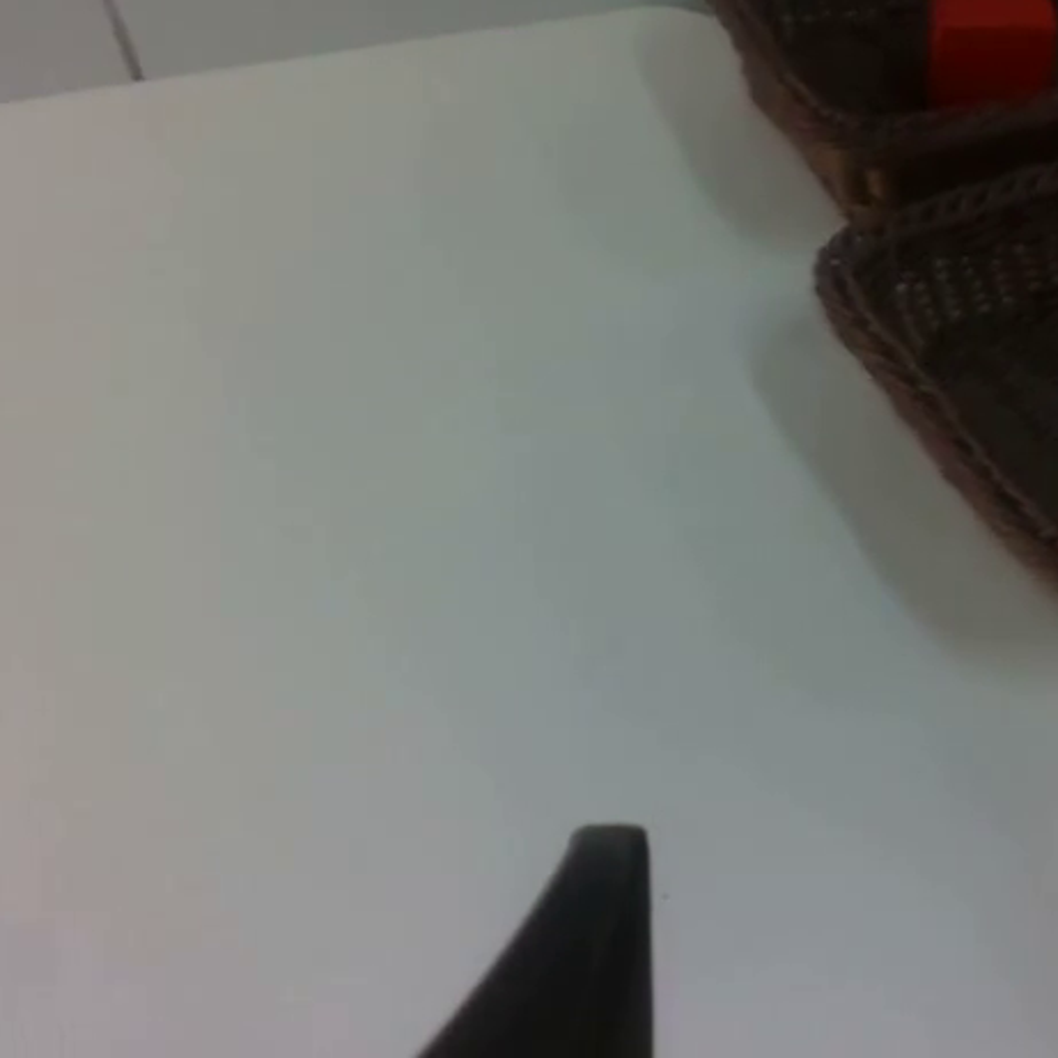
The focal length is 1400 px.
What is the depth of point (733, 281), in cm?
61.0
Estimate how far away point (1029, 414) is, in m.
0.53
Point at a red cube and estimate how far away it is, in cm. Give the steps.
Location: (992, 24)
Edges: (930, 35), (1056, 35)
Apparent size = 1056 - 930 = 126 px
Actual size ≈ 5.3 cm
Depth = focal length × actual size / apparent size = 1400 × 5.3 / 126 = 58.9 cm
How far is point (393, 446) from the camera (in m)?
0.55
